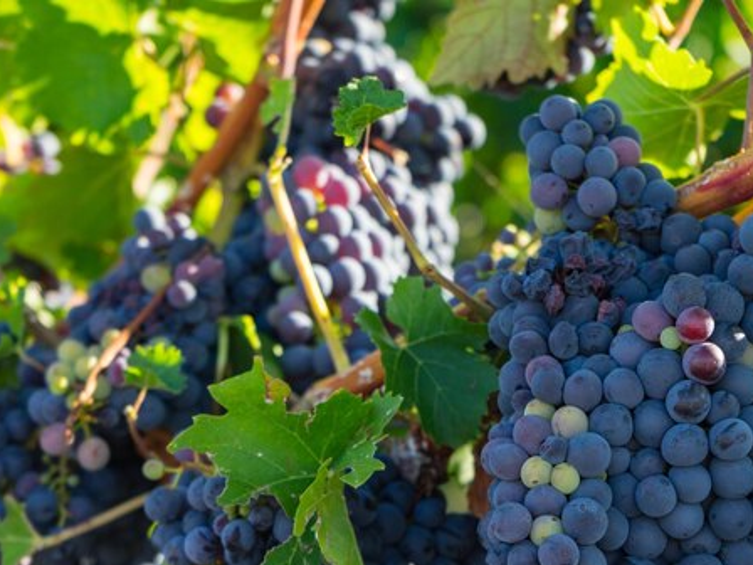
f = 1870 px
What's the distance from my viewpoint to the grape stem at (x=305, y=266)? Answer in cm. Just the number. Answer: 68.2
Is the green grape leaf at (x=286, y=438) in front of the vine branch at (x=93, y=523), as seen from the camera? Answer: yep
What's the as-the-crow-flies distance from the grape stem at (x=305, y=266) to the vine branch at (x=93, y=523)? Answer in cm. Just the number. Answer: 12.8
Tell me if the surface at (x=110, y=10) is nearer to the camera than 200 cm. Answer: yep
